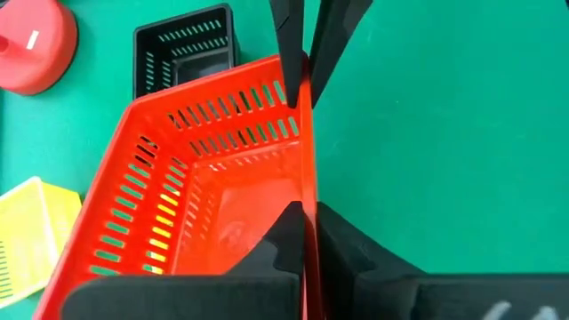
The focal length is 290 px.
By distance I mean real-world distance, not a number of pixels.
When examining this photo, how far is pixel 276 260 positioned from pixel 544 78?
31.0cm

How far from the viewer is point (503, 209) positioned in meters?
0.247

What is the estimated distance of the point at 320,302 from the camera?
0.256 feet

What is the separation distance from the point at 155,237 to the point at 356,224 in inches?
7.13

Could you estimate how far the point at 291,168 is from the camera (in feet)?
0.611

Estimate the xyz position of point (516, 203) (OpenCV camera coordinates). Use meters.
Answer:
(0.197, 0.034, 0.245)

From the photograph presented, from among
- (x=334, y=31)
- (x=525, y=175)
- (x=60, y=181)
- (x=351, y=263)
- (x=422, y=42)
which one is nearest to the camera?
(x=351, y=263)

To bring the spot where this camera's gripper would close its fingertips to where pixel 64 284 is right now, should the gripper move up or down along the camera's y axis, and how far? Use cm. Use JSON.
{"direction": "down", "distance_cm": 3.4}

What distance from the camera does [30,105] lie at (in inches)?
16.32

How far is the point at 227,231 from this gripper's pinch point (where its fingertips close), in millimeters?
87

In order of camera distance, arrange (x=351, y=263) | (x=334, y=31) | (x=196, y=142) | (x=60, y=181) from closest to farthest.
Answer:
(x=351, y=263) < (x=334, y=31) < (x=196, y=142) < (x=60, y=181)

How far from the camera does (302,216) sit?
0.288 feet

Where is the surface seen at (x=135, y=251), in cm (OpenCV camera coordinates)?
(-8.3, 4.8, 15.7)

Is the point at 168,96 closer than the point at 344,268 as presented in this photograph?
No

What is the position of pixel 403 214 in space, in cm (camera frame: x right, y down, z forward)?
(10.8, 4.8, 26.8)

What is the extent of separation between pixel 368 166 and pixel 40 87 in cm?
45.2

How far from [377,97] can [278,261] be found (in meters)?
0.259

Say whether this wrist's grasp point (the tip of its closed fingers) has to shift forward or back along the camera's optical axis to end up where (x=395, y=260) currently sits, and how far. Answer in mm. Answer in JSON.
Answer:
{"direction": "back", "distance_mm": 49}

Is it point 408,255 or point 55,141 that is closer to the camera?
point 408,255

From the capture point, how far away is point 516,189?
0.806 feet

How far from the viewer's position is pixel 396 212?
0.883ft

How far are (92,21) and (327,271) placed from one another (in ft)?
1.612

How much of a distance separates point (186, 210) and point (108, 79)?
0.966 ft

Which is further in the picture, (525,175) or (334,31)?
(525,175)

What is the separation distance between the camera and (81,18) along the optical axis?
1.350 ft

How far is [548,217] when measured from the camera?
238 mm

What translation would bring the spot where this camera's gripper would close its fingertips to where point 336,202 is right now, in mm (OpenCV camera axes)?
(39, 19, 175)
